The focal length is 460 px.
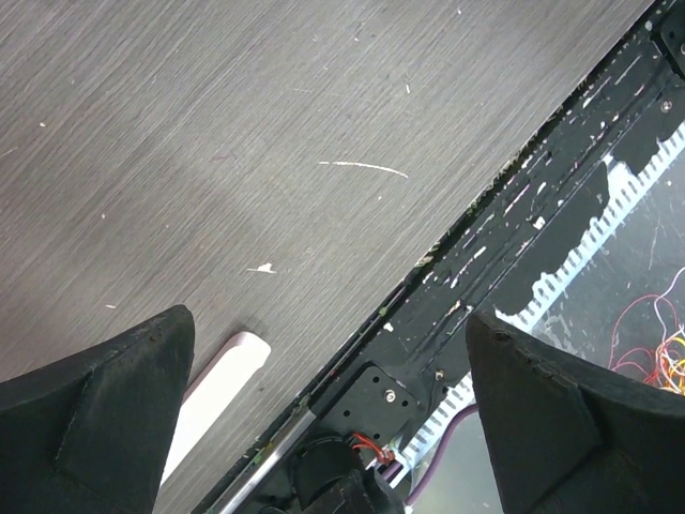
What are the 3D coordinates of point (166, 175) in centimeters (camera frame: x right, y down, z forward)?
(-13.3, -6.2, 34.7)

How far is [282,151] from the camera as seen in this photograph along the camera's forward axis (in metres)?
0.368

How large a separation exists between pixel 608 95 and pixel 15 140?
506mm

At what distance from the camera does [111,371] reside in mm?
93

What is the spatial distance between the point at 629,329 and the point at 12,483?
22.22 inches

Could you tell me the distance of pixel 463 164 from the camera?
415 mm

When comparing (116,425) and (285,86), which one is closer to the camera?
(116,425)

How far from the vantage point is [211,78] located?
34.5 cm

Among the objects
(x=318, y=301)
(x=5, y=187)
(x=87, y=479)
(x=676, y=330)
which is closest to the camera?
(x=87, y=479)

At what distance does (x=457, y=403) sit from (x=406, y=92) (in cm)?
29.5

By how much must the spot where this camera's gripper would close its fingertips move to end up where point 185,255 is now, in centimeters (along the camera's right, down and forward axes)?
(-11.9, -2.0, 21.2)

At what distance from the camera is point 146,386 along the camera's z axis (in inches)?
4.31

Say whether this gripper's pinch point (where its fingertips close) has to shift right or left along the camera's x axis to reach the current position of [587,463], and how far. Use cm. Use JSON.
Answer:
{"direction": "right", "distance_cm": 4.6}

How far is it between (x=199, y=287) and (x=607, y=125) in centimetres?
41.2

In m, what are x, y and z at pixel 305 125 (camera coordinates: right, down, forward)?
(-0.030, -0.105, 0.370)

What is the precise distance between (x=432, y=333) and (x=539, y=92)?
0.794ft

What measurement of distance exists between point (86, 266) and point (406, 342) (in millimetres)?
275

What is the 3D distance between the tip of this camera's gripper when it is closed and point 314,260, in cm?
24.4

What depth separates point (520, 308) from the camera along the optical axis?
1.496 ft

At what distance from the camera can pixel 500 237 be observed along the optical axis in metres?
0.438

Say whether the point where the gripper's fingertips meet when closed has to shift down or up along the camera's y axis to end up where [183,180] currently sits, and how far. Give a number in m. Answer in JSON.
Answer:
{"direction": "up", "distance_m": 0.077}

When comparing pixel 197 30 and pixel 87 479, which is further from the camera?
pixel 197 30

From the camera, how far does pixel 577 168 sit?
0.450 m

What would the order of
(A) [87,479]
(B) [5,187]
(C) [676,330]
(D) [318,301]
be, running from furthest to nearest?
1. (C) [676,330]
2. (D) [318,301]
3. (B) [5,187]
4. (A) [87,479]

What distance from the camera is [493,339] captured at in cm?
12.3

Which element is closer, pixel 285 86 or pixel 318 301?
pixel 285 86

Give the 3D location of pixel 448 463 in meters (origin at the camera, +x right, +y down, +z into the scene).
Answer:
(0.106, 0.206, 0.460)
